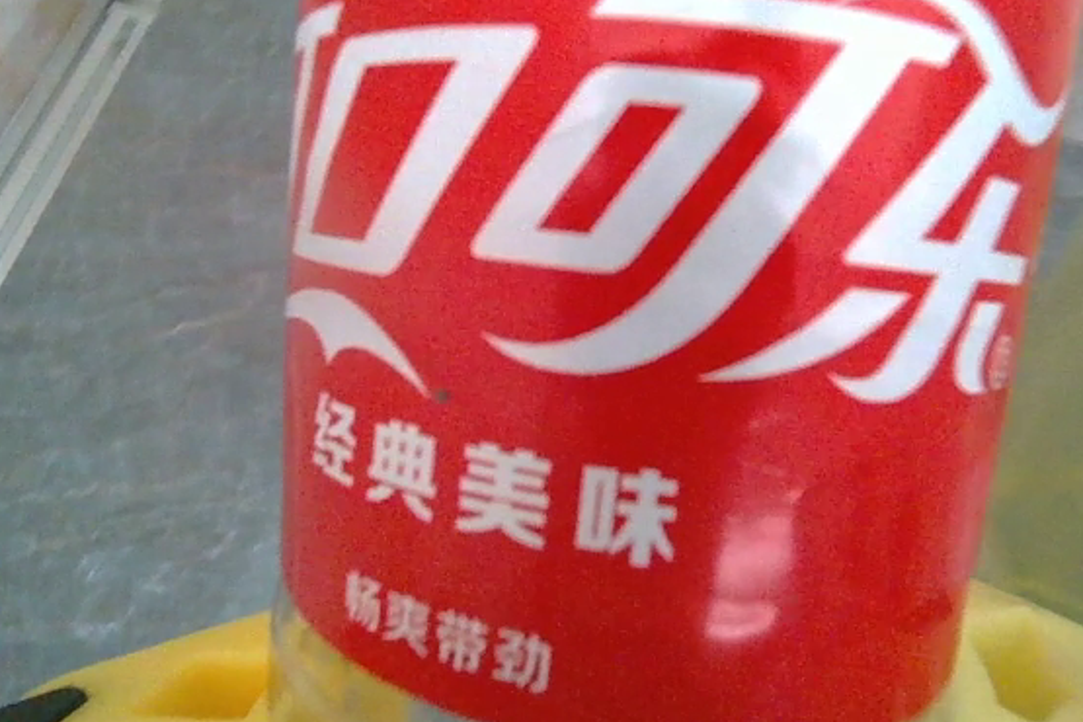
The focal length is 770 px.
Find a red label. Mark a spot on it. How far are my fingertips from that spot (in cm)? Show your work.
Where the fingertips would meet: pixel (595, 596), depth ≈ 9.4 cm
Red label: pixel (676, 129), depth ≈ 4.8 cm
Forward = object depth - fingertip depth = 4.8 - 9.4 = -4.6 cm
Right of the fingertips ≈ 0.5 cm
Down from the fingertips ≈ -4.6 cm
Straight-line distance = sqrt(forward^2 + right^2 + down^2) = sqrt((-4.6)^2 + 0.5^2 + (-4.6)^2) = 6.5 cm
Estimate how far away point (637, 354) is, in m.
0.049
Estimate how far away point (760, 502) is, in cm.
5.0
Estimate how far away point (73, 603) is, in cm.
34.1
